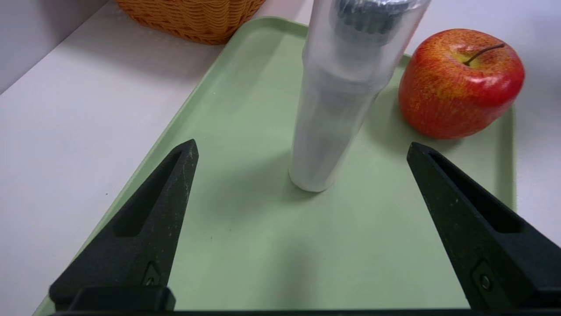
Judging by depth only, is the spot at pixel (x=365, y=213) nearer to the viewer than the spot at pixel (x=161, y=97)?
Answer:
Yes
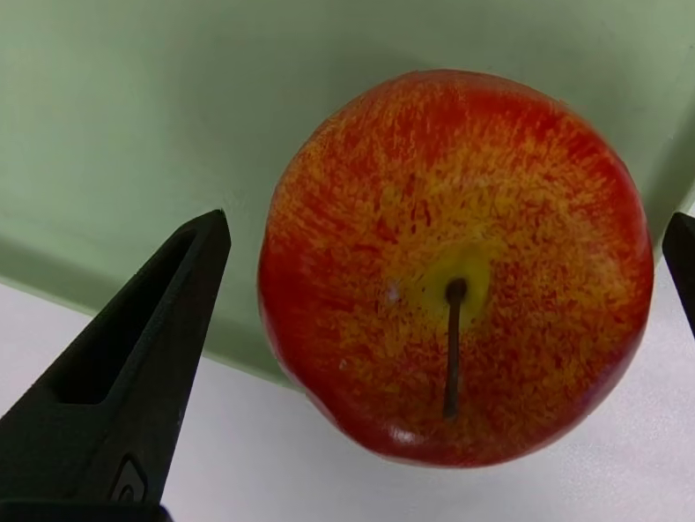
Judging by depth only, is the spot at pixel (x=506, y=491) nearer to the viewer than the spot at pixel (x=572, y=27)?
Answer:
No
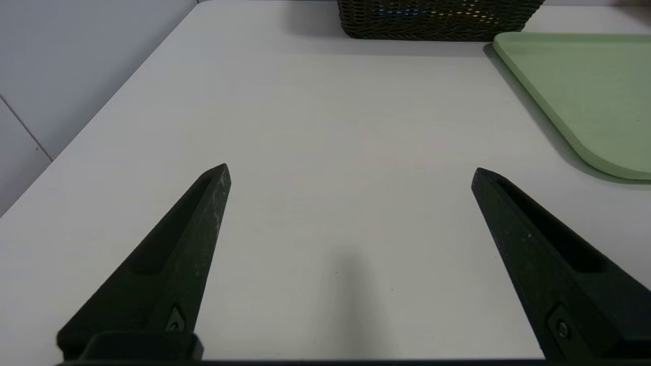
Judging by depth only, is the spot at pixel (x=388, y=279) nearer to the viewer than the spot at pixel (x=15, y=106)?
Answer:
Yes
